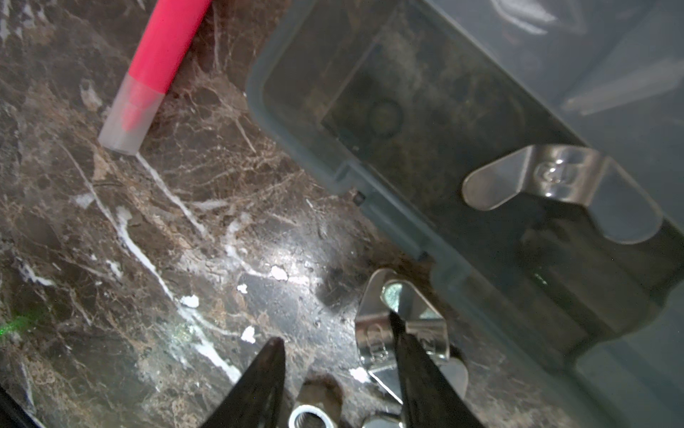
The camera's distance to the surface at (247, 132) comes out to 11.7 centimetres.
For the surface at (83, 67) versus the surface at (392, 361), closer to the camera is the surface at (392, 361).
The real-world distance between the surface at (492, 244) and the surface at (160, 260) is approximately 17.2 centimetres.
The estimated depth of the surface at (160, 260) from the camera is 13.9 centimetres.
